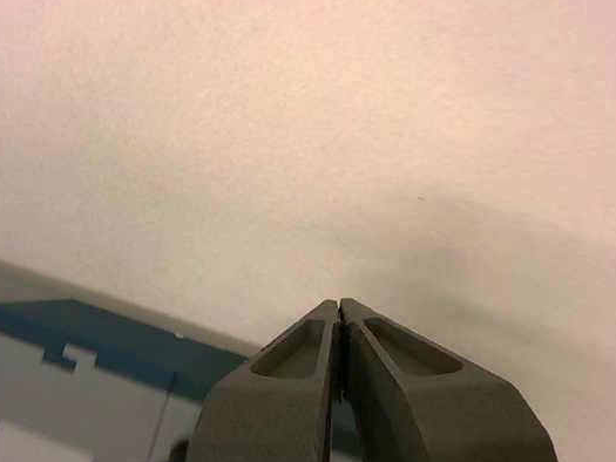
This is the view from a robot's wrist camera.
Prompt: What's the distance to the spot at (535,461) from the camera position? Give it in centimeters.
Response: Approximately 7.0 cm.

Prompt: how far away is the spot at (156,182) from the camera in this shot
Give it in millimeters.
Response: Approximately 326 mm.

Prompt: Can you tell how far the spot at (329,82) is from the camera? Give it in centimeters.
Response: Approximately 32.1 cm.

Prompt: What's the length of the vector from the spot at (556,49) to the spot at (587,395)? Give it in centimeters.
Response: Approximately 20.8 cm.

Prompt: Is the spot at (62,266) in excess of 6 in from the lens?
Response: Yes.

